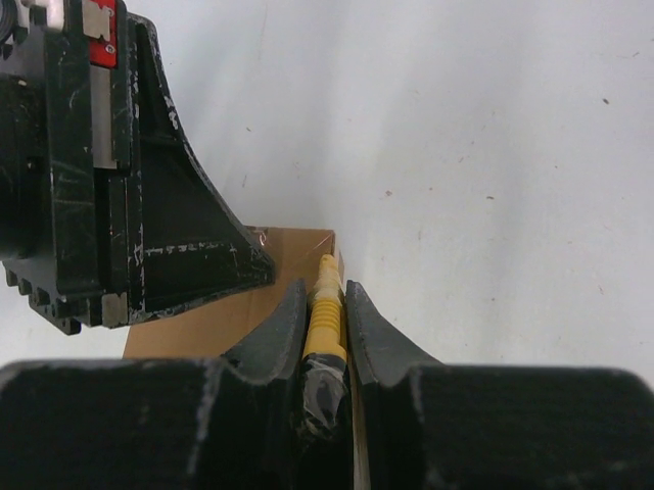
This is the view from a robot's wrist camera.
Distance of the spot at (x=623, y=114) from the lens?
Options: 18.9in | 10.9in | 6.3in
10.9in
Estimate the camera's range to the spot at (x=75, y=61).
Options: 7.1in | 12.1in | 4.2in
4.2in
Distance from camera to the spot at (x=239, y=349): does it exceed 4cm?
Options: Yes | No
Yes
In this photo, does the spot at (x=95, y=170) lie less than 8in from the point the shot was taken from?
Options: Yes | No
Yes
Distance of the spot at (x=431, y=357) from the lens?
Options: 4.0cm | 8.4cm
8.4cm
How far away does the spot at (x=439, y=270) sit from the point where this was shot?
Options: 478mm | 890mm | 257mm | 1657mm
257mm
